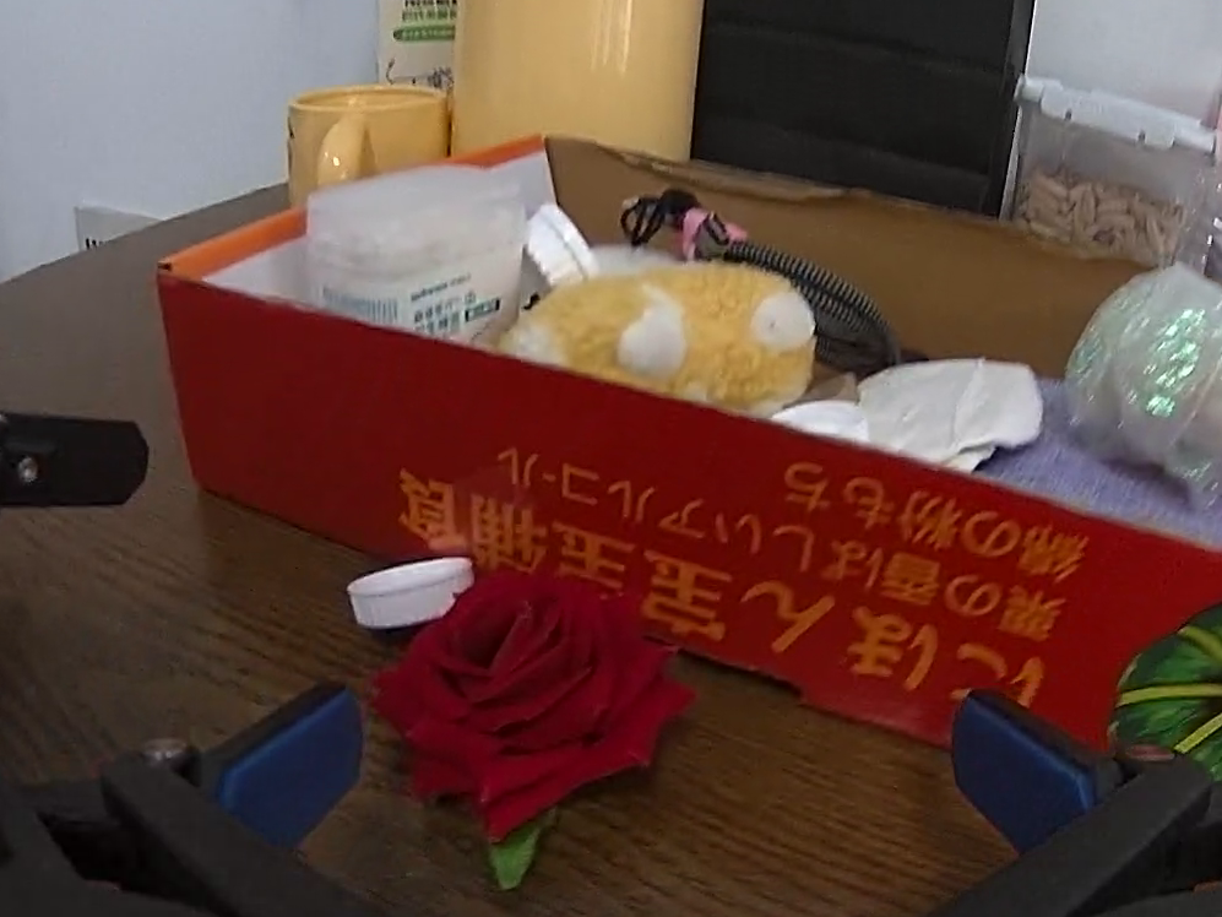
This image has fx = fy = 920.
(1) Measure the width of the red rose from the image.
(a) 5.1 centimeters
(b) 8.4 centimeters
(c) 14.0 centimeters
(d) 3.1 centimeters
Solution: a
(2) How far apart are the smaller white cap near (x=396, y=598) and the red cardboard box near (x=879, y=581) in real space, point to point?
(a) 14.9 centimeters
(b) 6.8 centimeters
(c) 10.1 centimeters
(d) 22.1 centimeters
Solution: c
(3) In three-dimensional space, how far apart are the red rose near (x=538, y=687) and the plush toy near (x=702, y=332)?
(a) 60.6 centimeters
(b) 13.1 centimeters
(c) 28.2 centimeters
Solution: b
